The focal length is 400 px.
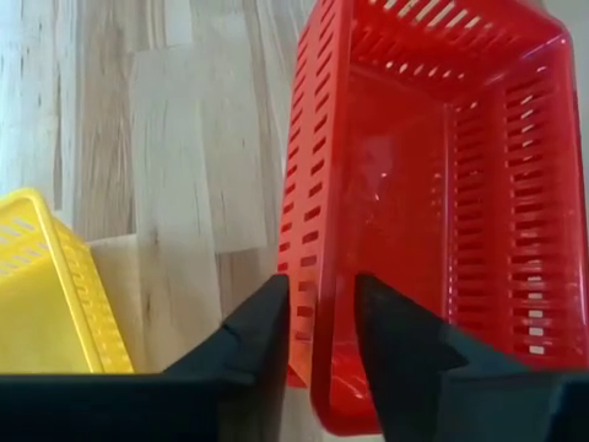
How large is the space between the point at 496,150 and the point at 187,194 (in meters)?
0.162

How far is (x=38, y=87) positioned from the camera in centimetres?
25.3

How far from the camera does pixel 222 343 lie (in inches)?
2.60

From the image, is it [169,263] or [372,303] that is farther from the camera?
[169,263]

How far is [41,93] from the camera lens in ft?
0.827

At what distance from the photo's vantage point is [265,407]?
0.200ft

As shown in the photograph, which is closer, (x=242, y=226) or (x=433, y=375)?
(x=433, y=375)

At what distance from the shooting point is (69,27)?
0.865ft

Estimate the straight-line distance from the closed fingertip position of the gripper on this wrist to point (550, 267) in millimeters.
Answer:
91

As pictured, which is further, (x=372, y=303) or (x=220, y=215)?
(x=220, y=215)

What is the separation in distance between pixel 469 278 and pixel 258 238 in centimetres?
11.0

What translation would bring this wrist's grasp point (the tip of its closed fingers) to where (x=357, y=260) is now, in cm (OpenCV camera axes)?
(1.6, -0.4, 5.0)

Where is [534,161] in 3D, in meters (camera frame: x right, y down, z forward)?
(0.095, -0.023, 0.157)

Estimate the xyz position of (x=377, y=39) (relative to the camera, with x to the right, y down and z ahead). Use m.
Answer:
(0.034, -0.074, 0.162)

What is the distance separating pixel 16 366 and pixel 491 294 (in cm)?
24.2

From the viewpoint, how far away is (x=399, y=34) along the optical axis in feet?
0.527

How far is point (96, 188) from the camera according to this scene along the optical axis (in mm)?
235

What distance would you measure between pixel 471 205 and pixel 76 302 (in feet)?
0.577

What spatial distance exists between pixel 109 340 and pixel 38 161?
12.7cm

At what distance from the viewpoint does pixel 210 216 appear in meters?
0.228

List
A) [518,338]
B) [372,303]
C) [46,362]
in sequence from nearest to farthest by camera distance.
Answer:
[372,303] → [518,338] → [46,362]

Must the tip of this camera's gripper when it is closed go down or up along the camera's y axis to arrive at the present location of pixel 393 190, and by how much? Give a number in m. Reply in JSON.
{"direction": "up", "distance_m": 0.033}

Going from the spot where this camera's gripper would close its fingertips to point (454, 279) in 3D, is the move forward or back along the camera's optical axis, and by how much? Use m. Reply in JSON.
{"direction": "forward", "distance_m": 0.065}

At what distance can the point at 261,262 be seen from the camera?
0.721 ft

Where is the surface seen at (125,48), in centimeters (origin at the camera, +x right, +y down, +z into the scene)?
(-11.0, -11.3, 25.8)

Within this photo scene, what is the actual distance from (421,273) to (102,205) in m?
0.181

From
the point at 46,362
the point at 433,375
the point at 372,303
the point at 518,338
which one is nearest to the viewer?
the point at 433,375
